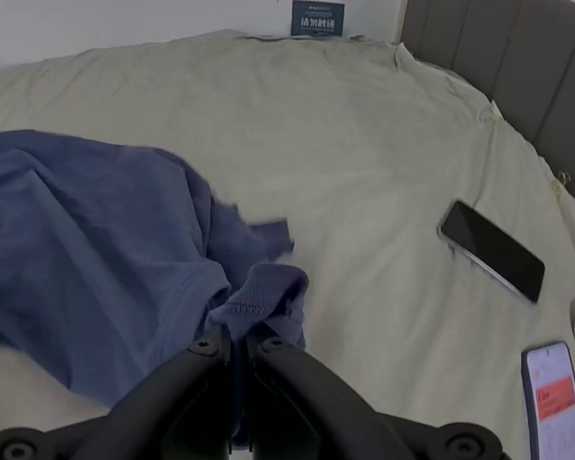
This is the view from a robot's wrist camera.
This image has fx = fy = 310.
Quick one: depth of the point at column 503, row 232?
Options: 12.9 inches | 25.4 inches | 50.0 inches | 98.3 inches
12.9 inches
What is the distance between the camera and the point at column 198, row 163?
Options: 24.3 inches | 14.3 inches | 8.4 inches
14.3 inches
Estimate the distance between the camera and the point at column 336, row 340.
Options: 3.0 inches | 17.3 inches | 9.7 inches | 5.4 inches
9.7 inches
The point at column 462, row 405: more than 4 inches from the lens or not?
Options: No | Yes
Yes
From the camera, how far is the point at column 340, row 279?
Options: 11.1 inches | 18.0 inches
11.1 inches
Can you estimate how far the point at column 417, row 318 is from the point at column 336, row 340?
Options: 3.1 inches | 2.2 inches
3.1 inches
